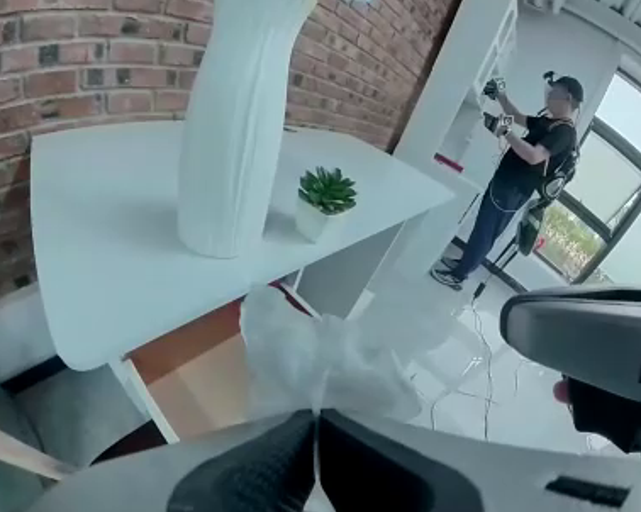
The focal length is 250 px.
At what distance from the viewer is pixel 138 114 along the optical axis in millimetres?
530

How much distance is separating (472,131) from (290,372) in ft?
8.591

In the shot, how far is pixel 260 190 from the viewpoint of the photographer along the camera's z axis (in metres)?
0.226

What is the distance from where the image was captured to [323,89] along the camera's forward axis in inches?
38.04

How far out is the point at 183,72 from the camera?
555 mm

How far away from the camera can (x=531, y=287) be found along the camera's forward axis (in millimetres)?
2277

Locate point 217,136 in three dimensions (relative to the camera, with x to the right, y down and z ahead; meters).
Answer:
(-0.076, -0.092, 0.180)

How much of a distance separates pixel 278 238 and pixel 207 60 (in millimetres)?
198

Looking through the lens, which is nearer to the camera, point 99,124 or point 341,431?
point 341,431

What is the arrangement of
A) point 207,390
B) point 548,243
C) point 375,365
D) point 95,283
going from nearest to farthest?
point 375,365, point 95,283, point 207,390, point 548,243

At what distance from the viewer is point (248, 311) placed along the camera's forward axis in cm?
12.2

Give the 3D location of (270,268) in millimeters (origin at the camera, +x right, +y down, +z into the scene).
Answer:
(-52, 13, 261)

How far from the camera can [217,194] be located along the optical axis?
205 millimetres

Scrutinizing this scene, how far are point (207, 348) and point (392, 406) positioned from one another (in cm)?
39.2

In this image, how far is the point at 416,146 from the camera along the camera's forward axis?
1578 millimetres

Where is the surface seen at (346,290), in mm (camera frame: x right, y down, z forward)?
(114, 148, 1085)

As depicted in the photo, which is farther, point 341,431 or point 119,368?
point 119,368

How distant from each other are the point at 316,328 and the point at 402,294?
5.313 ft

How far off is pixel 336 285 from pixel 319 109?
76.2 centimetres

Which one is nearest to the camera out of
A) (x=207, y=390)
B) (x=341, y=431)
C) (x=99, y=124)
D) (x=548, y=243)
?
(x=341, y=431)

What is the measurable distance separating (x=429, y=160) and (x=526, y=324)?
5.635ft

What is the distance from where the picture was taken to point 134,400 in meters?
0.271

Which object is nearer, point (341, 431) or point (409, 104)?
point (341, 431)
